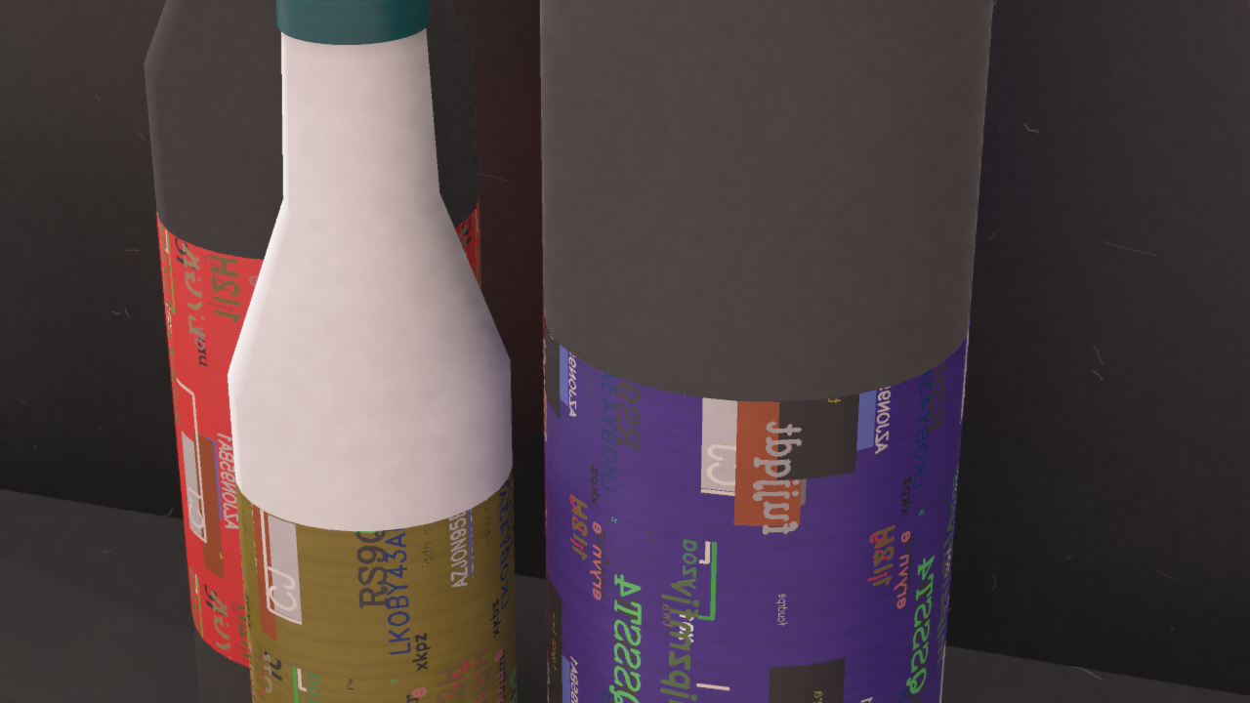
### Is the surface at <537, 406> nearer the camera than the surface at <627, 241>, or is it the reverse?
the surface at <627, 241>

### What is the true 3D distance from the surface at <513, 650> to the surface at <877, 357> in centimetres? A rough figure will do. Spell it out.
twelve centimetres

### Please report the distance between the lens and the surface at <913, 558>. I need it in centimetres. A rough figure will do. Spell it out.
forty-six centimetres

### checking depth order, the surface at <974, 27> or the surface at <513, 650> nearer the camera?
the surface at <974, 27>

